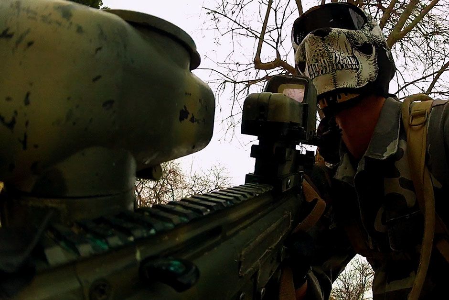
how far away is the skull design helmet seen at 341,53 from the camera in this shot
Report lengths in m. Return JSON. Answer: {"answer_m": 1.193}
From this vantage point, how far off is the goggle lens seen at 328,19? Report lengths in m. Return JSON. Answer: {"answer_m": 1.217}
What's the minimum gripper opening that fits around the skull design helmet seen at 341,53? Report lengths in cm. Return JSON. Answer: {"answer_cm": 19.3}
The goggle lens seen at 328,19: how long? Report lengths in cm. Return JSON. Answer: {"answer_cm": 16.5}
